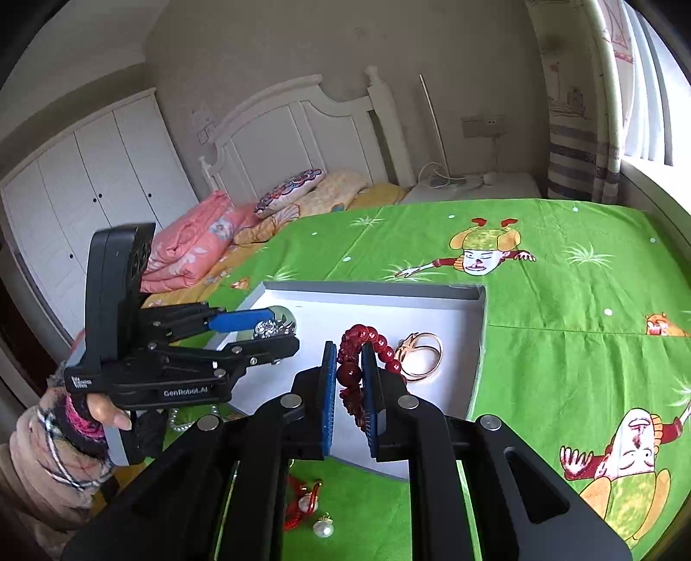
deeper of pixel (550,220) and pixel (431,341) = pixel (550,220)
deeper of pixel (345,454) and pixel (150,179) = pixel (150,179)
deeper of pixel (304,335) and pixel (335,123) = pixel (335,123)
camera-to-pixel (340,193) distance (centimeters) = 108.1
